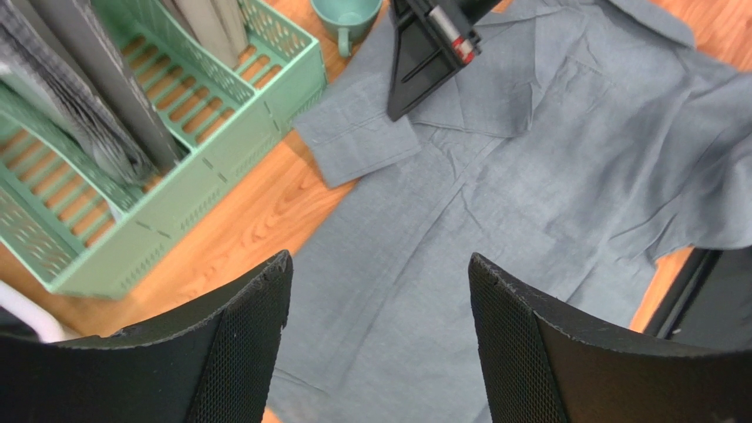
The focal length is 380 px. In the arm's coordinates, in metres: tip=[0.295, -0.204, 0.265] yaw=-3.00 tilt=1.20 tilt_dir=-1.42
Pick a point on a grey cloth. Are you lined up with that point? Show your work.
Grey cloth: pixel (565, 168)
Spot straight below the gripper: (386, 314)
Error right in the image: about 0.206 m
Error up in the image: about 0.164 m
Image right, in the arm's axes = (cos(yaw), sin(yaw)) = (cos(-3.00), sin(-3.00)) = (-0.990, -0.141)
Image up, in the arm's axes = (-sin(yaw), cos(yaw)) = (0.141, -0.990)
Move = error right * image right + error up * image up = 0.206 * (-0.990, -0.141) + 0.164 * (0.141, -0.990) = (-0.181, -0.191) m
New position = tip + move = (0.295, -0.204) + (-0.181, -0.191) = (0.114, -0.395) m
Length of the move = sqrt((-0.181)^2 + (-0.191)^2) = 0.263 m
Lined up (within 0.02 m)? 0.263 >= 0.02, so no
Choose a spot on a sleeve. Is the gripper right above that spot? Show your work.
Sleeve: pixel (356, 141)
Spot straight below the gripper: (386, 314)
Error right in the image: about -0.032 m
Error up in the image: about 0.168 m
Image right, in the arm's axes = (cos(yaw), sin(yaw)) = (cos(-3.00), sin(-3.00)) = (-0.990, -0.141)
Image up, in the arm's axes = (-sin(yaw), cos(yaw)) = (0.141, -0.990)
Move = error right * image right + error up * image up = -0.032 * (-0.990, -0.141) + 0.168 * (0.141, -0.990) = (0.055, -0.162) m
New position = tip + move = (0.295, -0.204) + (0.055, -0.162) = (0.350, -0.366) m
Length of the move = sqrt(0.055^2 + (-0.162)^2) = 0.171 m
Lined up (within 0.02 m)? 0.171 >= 0.02, so no
